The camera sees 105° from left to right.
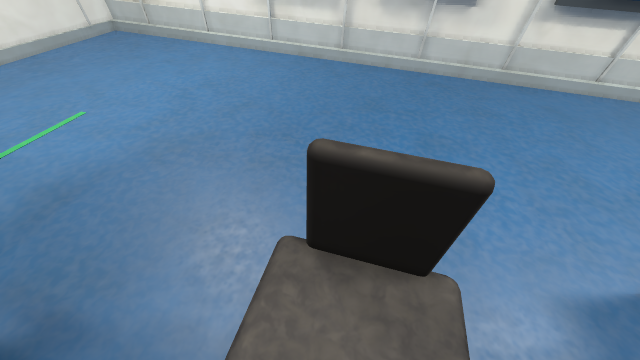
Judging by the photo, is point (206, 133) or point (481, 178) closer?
point (481, 178)

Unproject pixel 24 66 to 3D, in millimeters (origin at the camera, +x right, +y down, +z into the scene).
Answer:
(-3040, -1168, 2564)

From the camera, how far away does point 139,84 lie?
2381mm

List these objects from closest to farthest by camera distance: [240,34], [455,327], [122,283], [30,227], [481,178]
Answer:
[481,178]
[455,327]
[122,283]
[30,227]
[240,34]

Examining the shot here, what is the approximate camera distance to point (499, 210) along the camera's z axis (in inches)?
56.59

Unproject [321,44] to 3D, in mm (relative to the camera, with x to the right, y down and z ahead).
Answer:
(18, -1651, 3037)

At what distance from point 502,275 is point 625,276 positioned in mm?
597

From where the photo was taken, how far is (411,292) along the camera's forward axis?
538 mm

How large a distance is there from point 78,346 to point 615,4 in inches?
166.43

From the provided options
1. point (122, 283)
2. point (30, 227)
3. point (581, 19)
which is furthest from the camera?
point (581, 19)

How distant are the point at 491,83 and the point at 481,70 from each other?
0.184m

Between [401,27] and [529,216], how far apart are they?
2.324m

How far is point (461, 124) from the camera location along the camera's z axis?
209.8 cm

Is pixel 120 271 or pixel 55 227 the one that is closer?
pixel 120 271

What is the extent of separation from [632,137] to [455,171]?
2.940 m

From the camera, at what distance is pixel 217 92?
2.330 metres

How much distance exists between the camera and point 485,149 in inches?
73.13

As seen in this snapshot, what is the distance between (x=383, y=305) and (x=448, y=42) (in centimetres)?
305.7

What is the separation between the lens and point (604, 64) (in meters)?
2.479

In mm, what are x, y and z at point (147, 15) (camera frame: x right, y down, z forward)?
(-2326, -2218, 3360)

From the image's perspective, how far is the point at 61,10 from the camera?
2.962 m

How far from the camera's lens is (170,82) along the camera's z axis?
2439 millimetres

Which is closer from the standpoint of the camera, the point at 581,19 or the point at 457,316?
the point at 457,316
